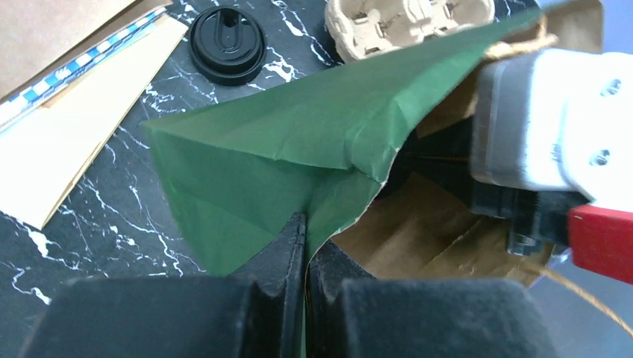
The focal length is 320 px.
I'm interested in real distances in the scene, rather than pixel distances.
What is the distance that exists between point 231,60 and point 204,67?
0.031 m

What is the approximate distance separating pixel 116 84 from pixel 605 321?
754mm

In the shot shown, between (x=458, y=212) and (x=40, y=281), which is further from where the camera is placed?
(x=40, y=281)

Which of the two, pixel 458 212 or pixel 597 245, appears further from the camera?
pixel 458 212

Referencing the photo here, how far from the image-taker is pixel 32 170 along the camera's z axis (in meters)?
0.322

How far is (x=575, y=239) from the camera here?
9.4 centimetres

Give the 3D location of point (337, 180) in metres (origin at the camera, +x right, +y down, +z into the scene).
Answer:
(0.009, 0.000, 0.112)

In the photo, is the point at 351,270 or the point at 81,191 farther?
the point at 81,191

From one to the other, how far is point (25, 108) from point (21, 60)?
4.4cm

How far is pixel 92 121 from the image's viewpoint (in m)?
0.339

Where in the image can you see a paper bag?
[284, 142]

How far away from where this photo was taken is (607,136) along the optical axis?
92mm

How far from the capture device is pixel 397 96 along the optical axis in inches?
4.11

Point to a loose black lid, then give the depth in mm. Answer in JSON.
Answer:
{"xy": [228, 45], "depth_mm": 359}

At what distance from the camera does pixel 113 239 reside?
1.119 ft

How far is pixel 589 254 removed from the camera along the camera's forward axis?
91 mm

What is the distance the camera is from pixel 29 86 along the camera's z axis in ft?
0.995

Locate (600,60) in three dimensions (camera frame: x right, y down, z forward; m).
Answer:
(0.082, -0.034, 0.090)

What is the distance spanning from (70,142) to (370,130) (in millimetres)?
355
